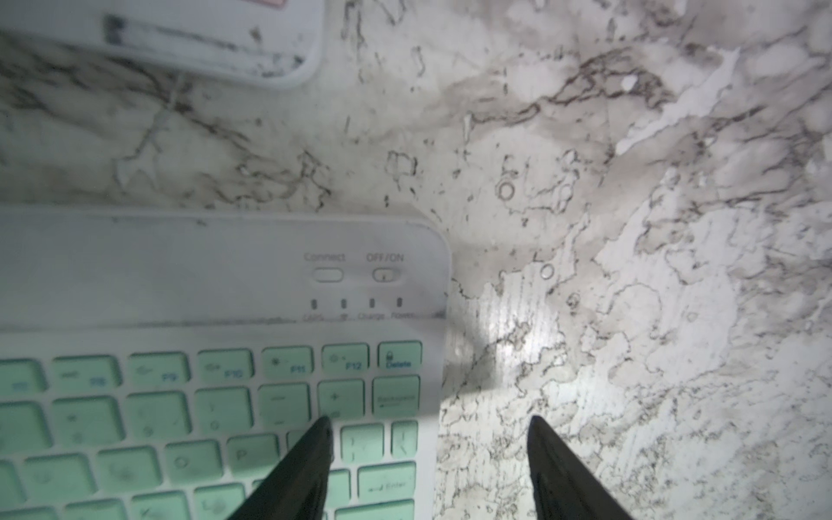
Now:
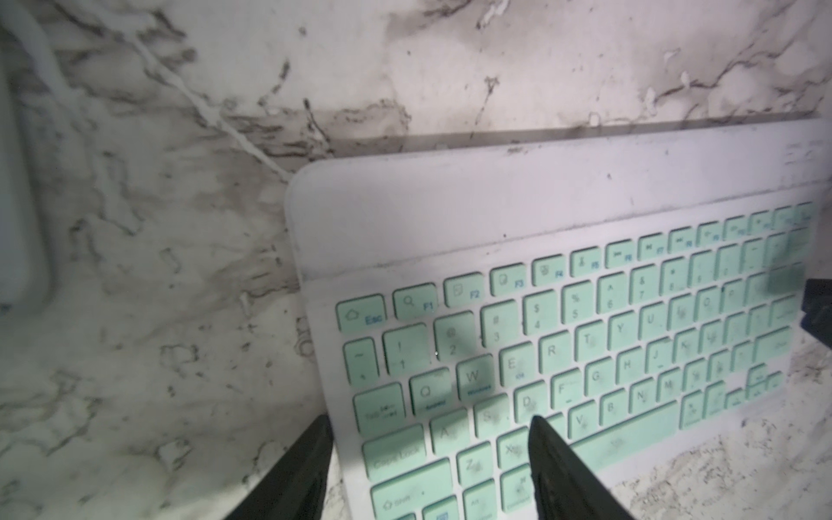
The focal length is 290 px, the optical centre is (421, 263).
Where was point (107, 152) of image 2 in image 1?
out of view
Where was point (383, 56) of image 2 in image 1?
out of view
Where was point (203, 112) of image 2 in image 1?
out of view
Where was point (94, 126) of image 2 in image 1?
out of view
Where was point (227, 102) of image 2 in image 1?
out of view
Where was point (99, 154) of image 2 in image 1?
out of view
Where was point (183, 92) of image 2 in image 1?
out of view
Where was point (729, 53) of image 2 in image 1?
out of view
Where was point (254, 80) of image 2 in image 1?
out of view
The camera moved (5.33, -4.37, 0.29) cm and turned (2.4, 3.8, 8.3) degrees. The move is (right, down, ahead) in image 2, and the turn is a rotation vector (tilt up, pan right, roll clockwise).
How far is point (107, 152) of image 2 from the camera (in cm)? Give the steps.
In image 1: out of view, so can't triangulate
Depth ≈ 6.4 cm
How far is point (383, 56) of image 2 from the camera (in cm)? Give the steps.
In image 1: out of view, so can't triangulate
Depth ≈ 7.6 cm
